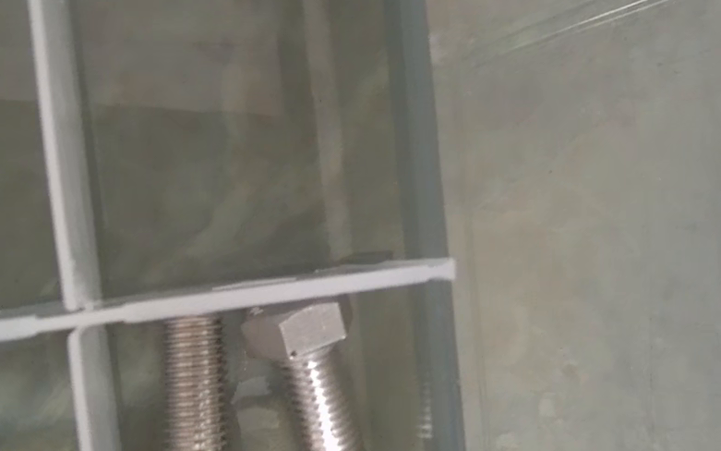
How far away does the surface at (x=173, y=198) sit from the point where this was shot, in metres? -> roughly 0.145 m
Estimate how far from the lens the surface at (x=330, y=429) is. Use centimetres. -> roughly 14.1 cm
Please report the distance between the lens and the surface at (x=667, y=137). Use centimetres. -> roughly 19.9 cm
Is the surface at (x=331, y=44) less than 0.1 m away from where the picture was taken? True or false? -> false
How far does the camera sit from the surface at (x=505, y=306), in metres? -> roughly 0.176 m
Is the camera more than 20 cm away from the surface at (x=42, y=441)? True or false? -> false
